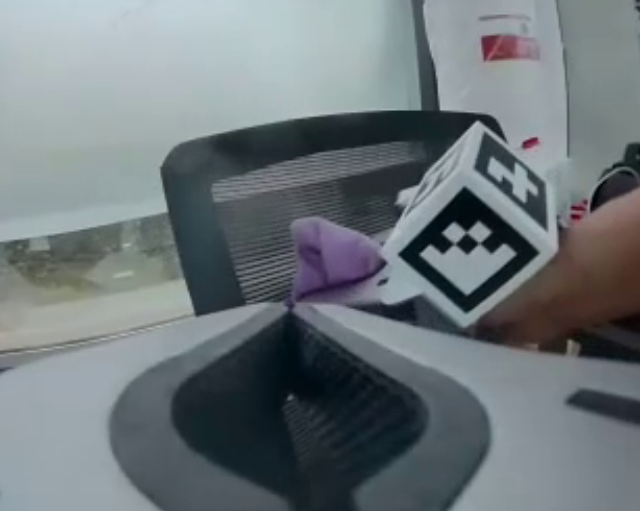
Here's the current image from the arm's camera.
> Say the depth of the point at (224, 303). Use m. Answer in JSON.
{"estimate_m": 0.28}
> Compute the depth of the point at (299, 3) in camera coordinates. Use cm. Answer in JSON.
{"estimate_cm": 76}
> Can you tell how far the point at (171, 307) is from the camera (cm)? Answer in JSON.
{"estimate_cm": 88}
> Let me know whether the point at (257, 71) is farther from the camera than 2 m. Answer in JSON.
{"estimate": false}
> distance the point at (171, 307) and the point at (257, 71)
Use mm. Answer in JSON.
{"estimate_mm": 733}
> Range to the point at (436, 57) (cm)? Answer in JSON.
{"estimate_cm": 65}
